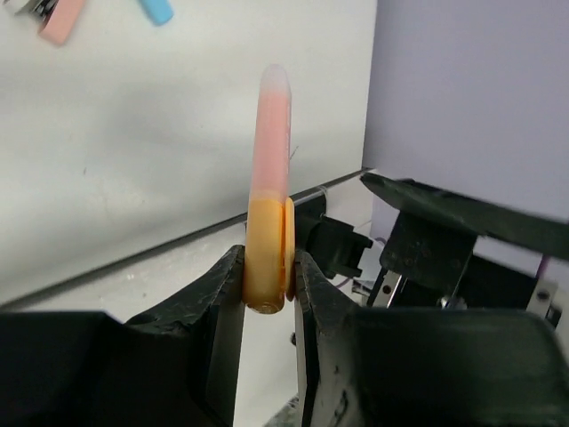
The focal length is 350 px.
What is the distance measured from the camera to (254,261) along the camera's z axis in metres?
0.130

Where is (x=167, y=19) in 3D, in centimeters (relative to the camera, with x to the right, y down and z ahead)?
(-11.9, -20.1, 35.3)

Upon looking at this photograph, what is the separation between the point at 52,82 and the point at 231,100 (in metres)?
0.207

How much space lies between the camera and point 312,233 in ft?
1.816

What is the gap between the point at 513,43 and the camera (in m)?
0.553

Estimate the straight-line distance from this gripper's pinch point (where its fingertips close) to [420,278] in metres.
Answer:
0.119

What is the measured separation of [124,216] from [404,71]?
1.901 ft

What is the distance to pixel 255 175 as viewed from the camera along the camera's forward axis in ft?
0.482

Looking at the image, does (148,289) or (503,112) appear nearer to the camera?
(148,289)

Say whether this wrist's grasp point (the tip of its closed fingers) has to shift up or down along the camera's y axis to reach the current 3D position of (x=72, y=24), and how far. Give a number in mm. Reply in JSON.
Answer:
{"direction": "up", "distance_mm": 178}

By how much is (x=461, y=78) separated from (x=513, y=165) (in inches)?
7.03

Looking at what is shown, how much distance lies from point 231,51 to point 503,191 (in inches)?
20.74

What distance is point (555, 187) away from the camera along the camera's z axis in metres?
0.571

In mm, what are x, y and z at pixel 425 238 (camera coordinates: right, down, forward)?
(89, 14, 220)

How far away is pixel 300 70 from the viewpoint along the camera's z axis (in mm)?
538

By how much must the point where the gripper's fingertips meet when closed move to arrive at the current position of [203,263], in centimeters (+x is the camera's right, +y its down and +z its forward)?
(-11.0, 5.0, 34.9)

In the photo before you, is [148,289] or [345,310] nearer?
[345,310]

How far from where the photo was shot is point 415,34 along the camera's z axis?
25.39 inches

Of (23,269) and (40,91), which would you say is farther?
(23,269)

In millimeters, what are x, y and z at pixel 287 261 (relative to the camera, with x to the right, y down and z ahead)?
(1, 17, 131)

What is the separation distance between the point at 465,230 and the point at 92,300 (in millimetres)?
384

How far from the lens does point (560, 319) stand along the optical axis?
0.241 metres

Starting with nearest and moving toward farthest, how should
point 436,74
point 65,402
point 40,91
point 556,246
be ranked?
point 65,402 < point 556,246 < point 40,91 < point 436,74

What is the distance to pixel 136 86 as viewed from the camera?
1.193 ft

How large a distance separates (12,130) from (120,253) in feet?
0.543

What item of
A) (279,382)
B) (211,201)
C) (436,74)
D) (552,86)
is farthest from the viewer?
(279,382)

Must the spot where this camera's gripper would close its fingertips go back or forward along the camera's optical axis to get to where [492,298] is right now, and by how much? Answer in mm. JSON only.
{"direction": "forward", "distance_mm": 68}
